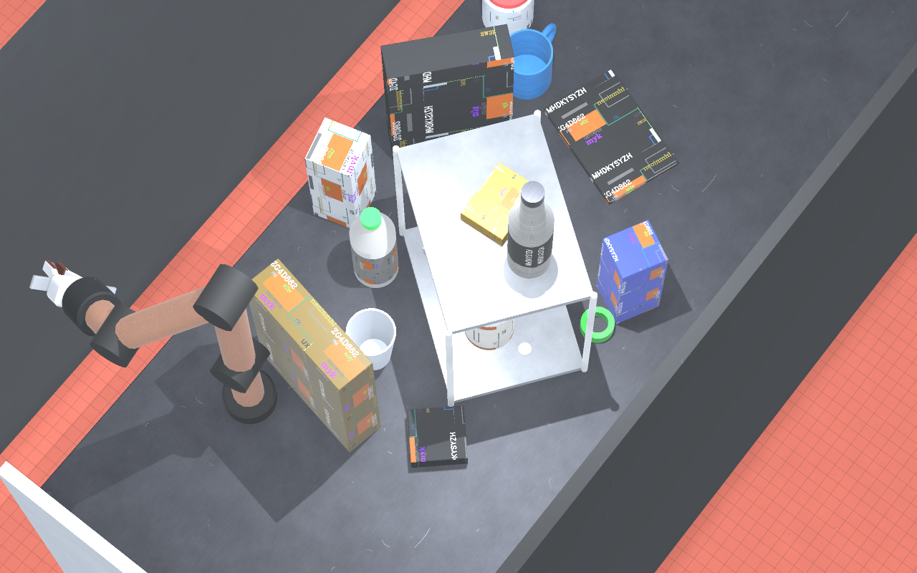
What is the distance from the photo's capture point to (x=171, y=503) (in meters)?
3.47

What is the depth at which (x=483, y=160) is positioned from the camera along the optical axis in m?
3.31

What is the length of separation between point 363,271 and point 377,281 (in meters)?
0.04

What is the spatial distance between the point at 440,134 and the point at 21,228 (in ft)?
2.32

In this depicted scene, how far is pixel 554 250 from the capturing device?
3.26 m

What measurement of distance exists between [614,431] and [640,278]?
571 mm

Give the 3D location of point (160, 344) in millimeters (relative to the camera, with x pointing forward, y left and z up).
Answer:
(4411, 545, -107)

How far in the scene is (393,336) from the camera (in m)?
3.45

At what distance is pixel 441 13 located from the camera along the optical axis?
4.64 m

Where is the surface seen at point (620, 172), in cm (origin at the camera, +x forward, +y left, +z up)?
(363.2, -24.5, 17.2)

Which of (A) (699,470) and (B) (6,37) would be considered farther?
(B) (6,37)

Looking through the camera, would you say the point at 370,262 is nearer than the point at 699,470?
Yes

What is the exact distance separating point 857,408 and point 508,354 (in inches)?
41.62

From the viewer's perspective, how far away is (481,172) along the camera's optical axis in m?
3.31

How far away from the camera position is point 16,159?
362.2 cm

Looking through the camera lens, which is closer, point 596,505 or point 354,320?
point 596,505

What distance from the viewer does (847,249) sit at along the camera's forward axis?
366.9 centimetres
